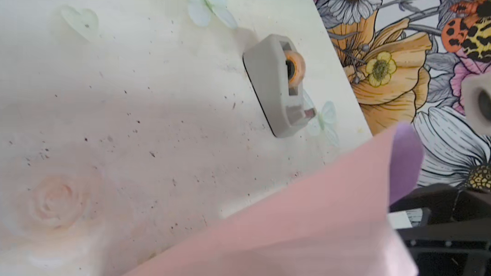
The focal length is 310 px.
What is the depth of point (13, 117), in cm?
22.1
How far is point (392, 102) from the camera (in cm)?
63.2
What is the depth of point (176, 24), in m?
0.364
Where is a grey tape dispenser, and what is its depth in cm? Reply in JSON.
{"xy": [278, 88], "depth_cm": 38.7}
